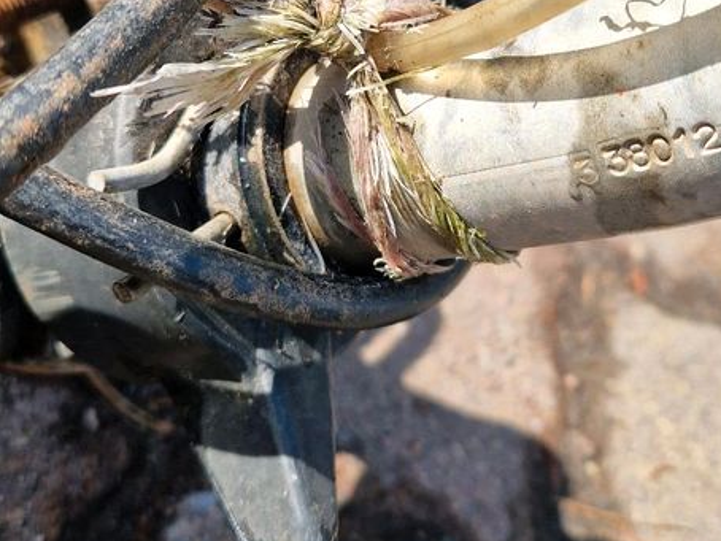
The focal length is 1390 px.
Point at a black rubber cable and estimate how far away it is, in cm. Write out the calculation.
Pixel: (213, 264)
Edge pixels: (3, 203), (416, 314)
Size in pixels = √((416 - 3)² + (314 - 203)²) = 428 px
Real size ≈ 8.0 cm
Depth = focal length · real size / size in pixels = 1390 · 8.0 / 428 = 26.0 cm
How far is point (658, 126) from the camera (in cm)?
23.4
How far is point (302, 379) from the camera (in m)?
0.311
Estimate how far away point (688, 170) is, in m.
0.236
